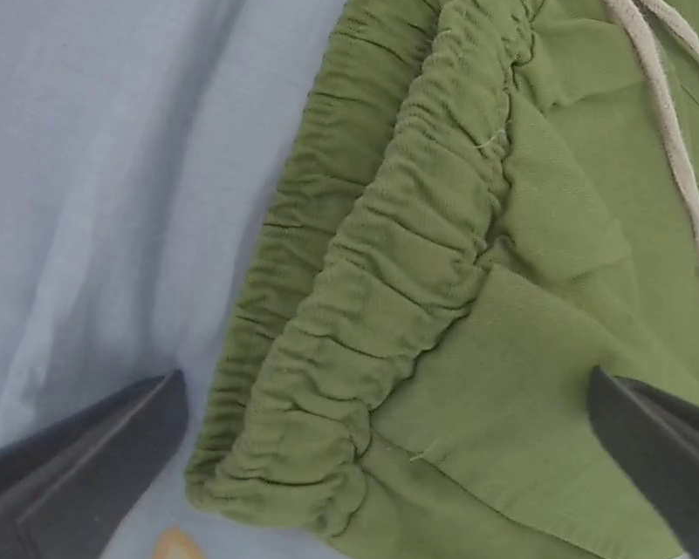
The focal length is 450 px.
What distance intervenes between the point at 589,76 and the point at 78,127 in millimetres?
130

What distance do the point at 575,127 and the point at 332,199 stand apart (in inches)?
3.00

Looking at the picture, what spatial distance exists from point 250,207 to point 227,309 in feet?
0.068

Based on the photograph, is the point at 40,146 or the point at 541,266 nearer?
the point at 40,146

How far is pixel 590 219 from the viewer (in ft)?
0.339

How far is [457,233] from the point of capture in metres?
0.086

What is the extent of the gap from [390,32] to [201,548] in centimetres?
12.1

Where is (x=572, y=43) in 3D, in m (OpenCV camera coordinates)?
(0.063, -0.064, 0.106)

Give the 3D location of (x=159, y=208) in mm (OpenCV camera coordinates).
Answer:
(-35, -12, 81)

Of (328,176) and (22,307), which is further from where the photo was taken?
(328,176)

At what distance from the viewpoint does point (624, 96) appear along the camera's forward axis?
125 millimetres

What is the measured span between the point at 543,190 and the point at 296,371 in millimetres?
66

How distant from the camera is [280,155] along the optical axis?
3.67 inches

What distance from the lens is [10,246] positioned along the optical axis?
0.067 m

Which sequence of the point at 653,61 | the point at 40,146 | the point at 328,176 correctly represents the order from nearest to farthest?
the point at 40,146
the point at 328,176
the point at 653,61

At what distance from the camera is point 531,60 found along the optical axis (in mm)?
99

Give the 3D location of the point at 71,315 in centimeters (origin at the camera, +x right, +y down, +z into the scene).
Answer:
(-4.8, 0.8, 7.4)

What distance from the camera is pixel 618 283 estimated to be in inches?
4.48

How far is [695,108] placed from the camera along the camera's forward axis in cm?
17.9

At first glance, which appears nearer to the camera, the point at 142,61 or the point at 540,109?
the point at 142,61

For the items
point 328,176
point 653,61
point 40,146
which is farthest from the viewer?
point 653,61

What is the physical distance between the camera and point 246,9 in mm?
85
